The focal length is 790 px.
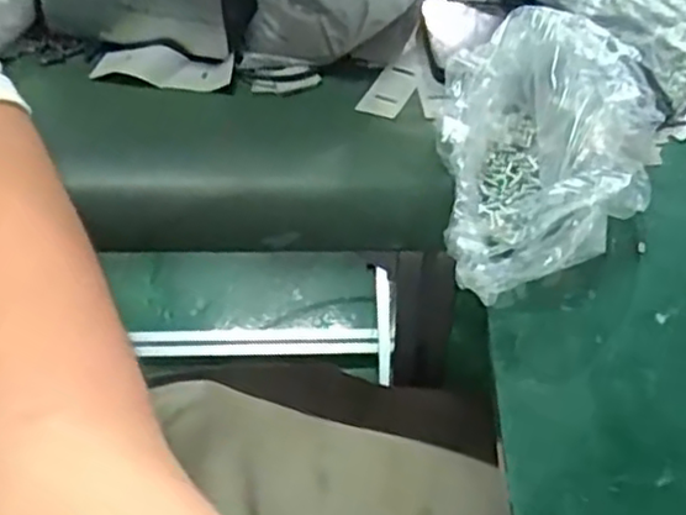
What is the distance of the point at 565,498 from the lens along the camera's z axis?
319 millimetres

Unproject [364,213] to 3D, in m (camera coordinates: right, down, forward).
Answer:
(0.012, -0.024, 0.426)

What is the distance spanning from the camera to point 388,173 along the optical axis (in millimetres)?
435

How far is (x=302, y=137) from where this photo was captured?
18.14 inches

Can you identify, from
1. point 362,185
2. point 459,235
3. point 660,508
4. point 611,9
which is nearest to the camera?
point 660,508

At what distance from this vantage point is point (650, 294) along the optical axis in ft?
1.272

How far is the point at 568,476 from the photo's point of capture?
1.063 feet

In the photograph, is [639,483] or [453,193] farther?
[453,193]

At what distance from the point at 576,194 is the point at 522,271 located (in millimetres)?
45

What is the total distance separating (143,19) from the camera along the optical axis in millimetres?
486

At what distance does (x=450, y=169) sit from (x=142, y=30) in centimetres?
21.6

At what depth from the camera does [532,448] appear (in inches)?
13.15

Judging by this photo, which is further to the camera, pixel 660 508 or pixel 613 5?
pixel 613 5

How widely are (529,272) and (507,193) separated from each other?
6.7 centimetres

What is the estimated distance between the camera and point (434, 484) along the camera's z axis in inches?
19.36

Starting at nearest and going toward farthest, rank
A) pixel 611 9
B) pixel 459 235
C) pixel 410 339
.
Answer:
pixel 459 235 → pixel 611 9 → pixel 410 339

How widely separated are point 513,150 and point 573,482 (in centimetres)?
19.4

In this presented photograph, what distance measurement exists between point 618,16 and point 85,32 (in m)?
0.333

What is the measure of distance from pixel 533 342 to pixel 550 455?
0.057 metres

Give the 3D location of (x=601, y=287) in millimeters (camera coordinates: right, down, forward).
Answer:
(130, 15, 392)

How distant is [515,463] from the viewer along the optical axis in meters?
0.333

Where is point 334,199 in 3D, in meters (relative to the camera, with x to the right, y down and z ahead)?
(-0.004, -0.032, 0.435)

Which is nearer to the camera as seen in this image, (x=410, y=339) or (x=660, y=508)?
(x=660, y=508)
